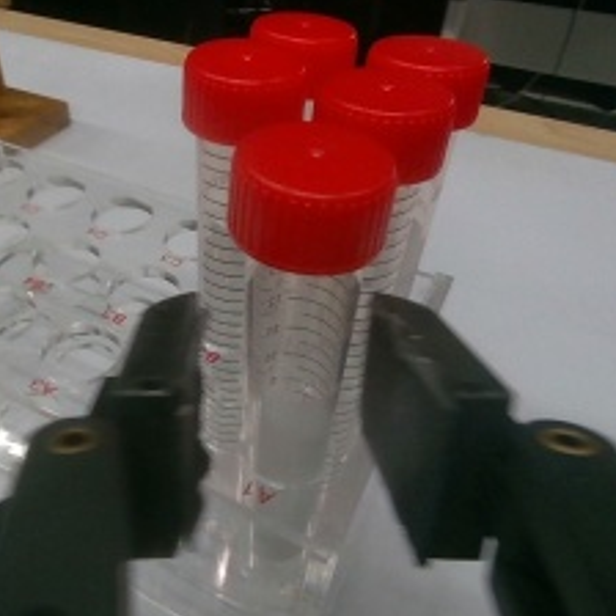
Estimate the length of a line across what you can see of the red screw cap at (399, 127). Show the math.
Actual span ≈ 1.9 cm
Opposite edges: (318, 105), (445, 140)
Apparent span = √((445 - 318)² + (140 - 105)²) = 132 px
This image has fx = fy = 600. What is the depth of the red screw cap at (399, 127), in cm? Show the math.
Depth = focal length × actual span / apparent span = 600 × 1.9 / 132 = 8.6 cm
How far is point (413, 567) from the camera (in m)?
0.166
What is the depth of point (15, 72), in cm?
42.9
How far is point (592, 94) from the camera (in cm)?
177.6
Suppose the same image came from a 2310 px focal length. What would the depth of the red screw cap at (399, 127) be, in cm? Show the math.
Depth = focal length × actual span / apparent span = 2310 × 1.9 / 132 = 33.2 cm
